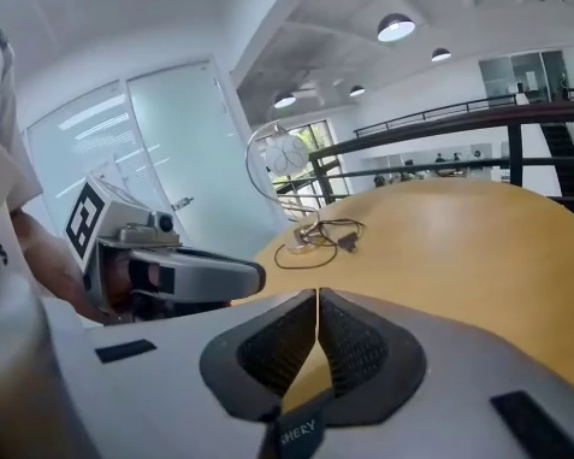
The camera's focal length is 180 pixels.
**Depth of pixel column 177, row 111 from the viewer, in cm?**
141.7

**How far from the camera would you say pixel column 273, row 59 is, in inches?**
112.9

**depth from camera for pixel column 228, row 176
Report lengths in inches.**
69.7

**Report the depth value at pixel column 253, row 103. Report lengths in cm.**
364.1

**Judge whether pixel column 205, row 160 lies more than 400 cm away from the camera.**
No.

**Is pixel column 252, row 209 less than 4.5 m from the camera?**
Yes.

